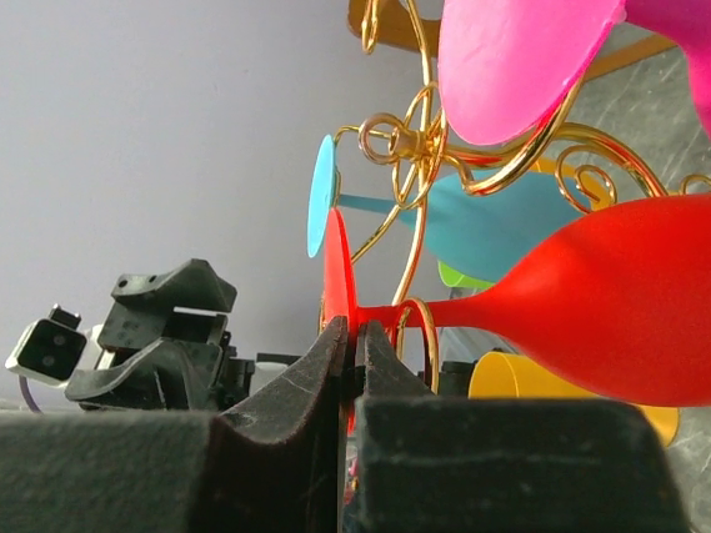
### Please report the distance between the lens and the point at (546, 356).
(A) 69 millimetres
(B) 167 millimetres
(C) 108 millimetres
B

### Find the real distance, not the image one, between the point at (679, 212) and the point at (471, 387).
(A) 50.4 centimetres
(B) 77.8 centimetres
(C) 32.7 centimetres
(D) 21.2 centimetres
C

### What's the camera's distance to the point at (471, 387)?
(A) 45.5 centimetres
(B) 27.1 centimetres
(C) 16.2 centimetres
A

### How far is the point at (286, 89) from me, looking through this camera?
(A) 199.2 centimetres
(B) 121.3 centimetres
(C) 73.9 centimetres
C

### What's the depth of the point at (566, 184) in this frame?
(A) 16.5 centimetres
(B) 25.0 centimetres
B

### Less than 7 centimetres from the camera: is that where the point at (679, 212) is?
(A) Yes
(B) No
B

